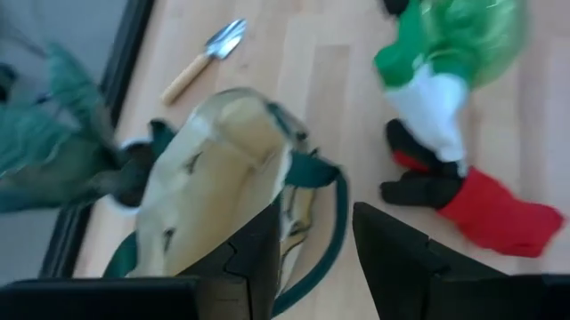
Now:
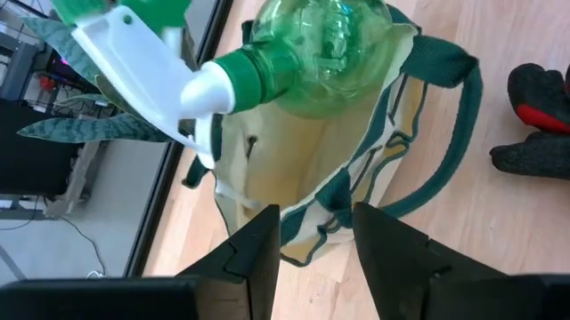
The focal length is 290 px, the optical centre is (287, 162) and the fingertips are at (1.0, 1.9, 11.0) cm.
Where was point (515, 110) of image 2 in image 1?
[392, 155]
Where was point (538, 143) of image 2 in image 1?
[411, 181]
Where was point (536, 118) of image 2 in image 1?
[406, 161]
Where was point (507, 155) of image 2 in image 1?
[391, 189]
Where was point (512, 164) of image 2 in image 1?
[397, 196]
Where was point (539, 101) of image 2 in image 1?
[407, 149]
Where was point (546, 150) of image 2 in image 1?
[415, 187]
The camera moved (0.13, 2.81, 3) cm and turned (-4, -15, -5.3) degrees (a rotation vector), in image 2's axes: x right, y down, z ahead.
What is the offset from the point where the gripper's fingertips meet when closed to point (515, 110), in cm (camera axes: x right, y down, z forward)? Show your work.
In image 1: (392, 155)
Lens distortion: small
Corrected for the turn = (392, 155) rotated by (4, 15, 5.3) degrees = (491, 147)
Shift in y = 147 − 110 = 37 px
Pixels from centre = 147 − 162 = -15 px
Depth = (focal length × move down − pixels from centre × move ahead) / shift = (290 × 2.81 − (-15) × 3) / 37 = (814.9 − (-45)) / 37 = 859.9 / 37 = 23.2 cm
Right of the camera ≈ 18.5 cm
Down from the camera ≈ -4.3 cm
From the fingertips = (right, down, depth) − fingertips = (18.5, -4.3, 23.2) − (1.0, 1.9, 11.0) = (17.5, -6.2, 12.2) cm
Between the fingers? no
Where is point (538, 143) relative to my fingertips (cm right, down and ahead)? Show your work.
In image 1: (411, 181)
Lens distortion: small
Corrected for the turn = (411, 181) rotated by (4, 15, 5.3) degrees = (512, 179)
Shift in y = 179 − 143 = 36 px
Pixels from centre = 179 − 162 = 17 px
Depth = (focal length × move down − pixels from centre × move ahead) / shift = (290 × 2.81 − 17 × 3) / 36 = (814.9 − 51) / 36 = 763.9 / 36 = 21.2 cm
Right of the camera ≈ 18.7 cm
Down from the camera ≈ -1.4 cm
From the fingertips = (right, down, depth) − fingertips = (18.7, -1.4, 21.2) − (1.0, 1.9, 11.0) = (17.7, -3.3, 10.2) cm
Between the fingers? no
